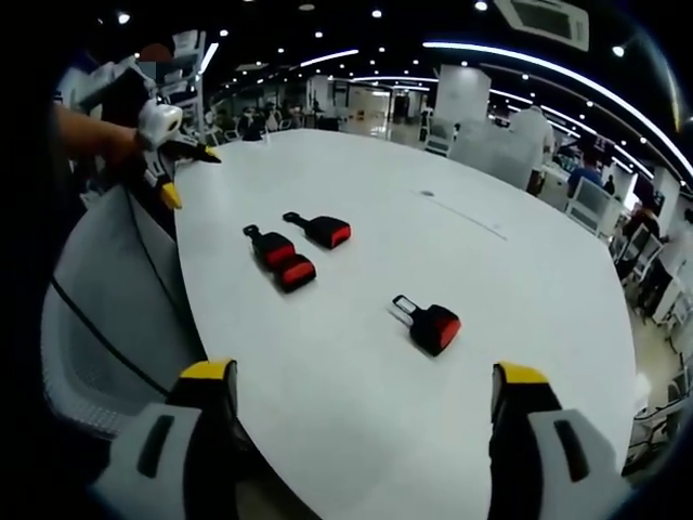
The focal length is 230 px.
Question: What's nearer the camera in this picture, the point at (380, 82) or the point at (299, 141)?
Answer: point at (299, 141)

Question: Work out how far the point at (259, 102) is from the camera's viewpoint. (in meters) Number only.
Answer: 4.2

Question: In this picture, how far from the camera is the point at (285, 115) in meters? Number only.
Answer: 4.5

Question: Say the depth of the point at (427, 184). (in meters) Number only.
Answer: 0.7

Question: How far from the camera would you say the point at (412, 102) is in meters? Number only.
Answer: 4.3

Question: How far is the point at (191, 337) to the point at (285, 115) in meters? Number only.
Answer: 5.9

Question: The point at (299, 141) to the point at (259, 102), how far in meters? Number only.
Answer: 4.9

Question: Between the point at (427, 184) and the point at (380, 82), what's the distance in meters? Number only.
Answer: 5.5

